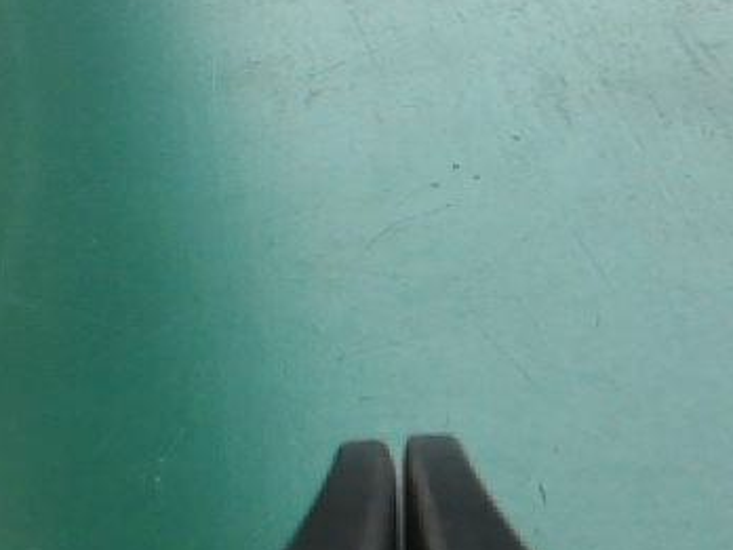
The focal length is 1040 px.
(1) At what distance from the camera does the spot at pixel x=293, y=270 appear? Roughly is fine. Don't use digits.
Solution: three hundred sixty-seven millimetres
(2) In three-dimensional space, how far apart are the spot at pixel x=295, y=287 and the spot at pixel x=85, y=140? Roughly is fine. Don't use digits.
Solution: one hundred twenty-two millimetres
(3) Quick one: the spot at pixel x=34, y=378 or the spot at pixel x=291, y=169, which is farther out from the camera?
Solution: the spot at pixel x=291, y=169
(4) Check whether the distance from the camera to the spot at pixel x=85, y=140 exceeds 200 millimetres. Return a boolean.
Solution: true
